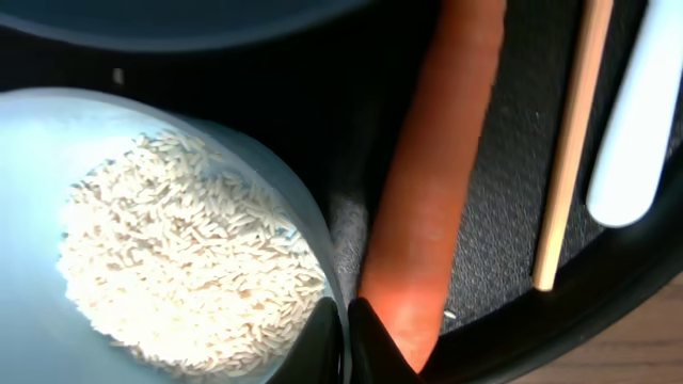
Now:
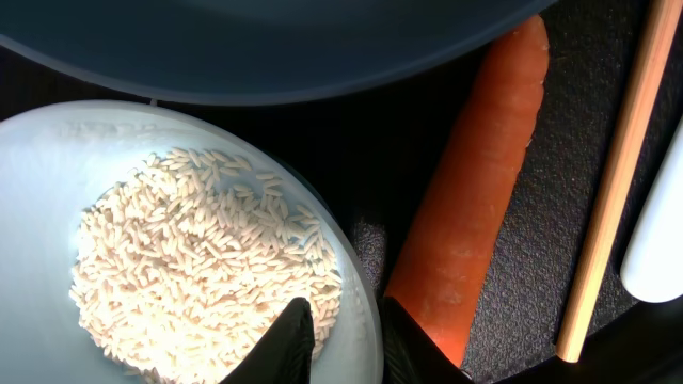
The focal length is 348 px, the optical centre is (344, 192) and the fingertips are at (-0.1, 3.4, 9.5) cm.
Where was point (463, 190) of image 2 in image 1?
[431, 129]
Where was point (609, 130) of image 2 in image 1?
[568, 60]
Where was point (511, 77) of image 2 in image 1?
[473, 12]
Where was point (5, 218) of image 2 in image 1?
out of view
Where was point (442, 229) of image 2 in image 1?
[417, 172]
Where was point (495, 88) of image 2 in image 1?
[458, 24]
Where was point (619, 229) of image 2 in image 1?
[583, 156]
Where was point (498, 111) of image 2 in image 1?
[463, 47]
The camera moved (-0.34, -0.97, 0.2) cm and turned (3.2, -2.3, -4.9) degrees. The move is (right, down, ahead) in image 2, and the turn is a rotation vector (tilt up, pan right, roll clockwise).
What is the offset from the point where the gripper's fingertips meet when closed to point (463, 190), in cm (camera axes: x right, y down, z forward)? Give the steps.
In image 1: (431, 129)
Lens distortion: small
Without the rotation = (431, 129) rotated by (-3.2, 2.3, 4.9) degrees = (450, 157)
Parallax in y = 157 - 190 = -33 px
Pixels from centre = 157 - 192 = -35 px
Depth = (focal length * move down - pixels from centre * move ahead) / parallax = (348 * (-0.97) - (-35) * 0.2) / (-33) = (-337.56 - (-7)) / (-33) = -330.56 / (-33) = 10.0 cm
Right of the camera = (x - centre x) * depth / focal length = (463 - 344) * 10.0 / 348 = 3.4 cm
Down from the camera = (y - centre y) * depth / focal length = (190 - 192) * 10.0 / 348 = -0.1 cm
From the fingertips = (right, down, depth) - fingertips = (3.4, -0.1, 10.0) - (-0.1, 3.4, 9.5) = (3.5, -3.5, 0.5) cm
Would closing now pinch that exact spot? no
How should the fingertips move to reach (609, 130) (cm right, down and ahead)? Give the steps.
In image 1: (568, 60)
Lens distortion: small
Without the rotation = (568, 60) rotated by (-3.2, 2.3, 4.9) degrees = (594, 99)
Parallax in y = 99 - 130 = -31 px
Pixels from centre = 99 - 192 = -93 px
Depth = (focal length * move down - pixels from centre * move ahead) / parallax = (348 * (-0.97) - (-93) * 0.2) / (-31) = (-337.56 - (-18.6)) / (-31) = -318.96 / (-31) = 10.3 cm
Right of the camera ~ 8.0 cm
Down from the camera ~ -1.9 cm
From the fingertips = (right, down, depth) - fingertips = (8.0, -1.9, 10.3) - (-0.1, 3.4, 9.5) = (8.1, -5.3, 0.8) cm
Would closing now pinch that exact spot? no
